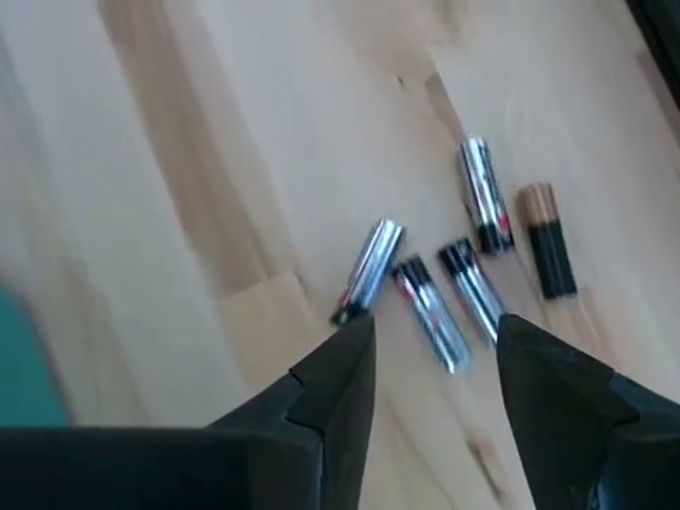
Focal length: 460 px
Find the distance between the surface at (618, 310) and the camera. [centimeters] 18.6 cm
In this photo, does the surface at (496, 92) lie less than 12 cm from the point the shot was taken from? nope
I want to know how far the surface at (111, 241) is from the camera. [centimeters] 21.0 cm
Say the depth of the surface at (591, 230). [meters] 0.191 m
